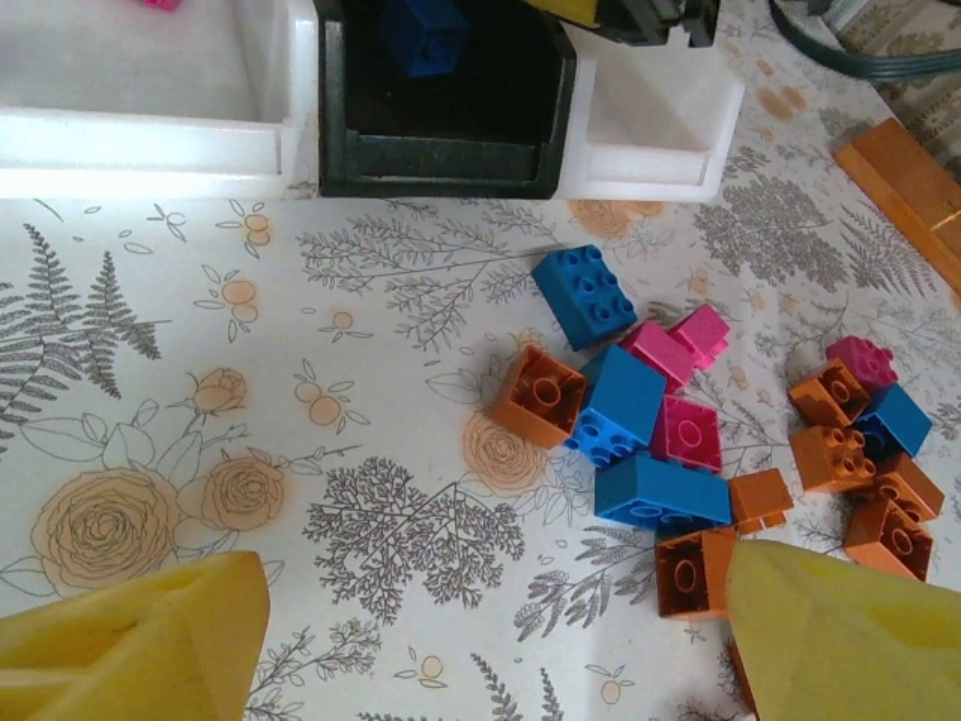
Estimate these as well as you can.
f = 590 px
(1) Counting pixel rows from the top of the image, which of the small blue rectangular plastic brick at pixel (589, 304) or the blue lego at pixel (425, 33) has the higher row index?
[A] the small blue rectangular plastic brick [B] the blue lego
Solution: [A]
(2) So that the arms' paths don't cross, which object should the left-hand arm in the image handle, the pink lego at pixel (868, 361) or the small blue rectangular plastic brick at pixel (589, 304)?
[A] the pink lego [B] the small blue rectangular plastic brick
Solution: [B]
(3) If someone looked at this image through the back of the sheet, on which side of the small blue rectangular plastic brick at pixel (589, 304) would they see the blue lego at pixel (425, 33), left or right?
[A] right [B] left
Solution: [A]
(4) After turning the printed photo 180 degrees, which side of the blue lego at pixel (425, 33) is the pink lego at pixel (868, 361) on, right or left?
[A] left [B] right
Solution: [A]
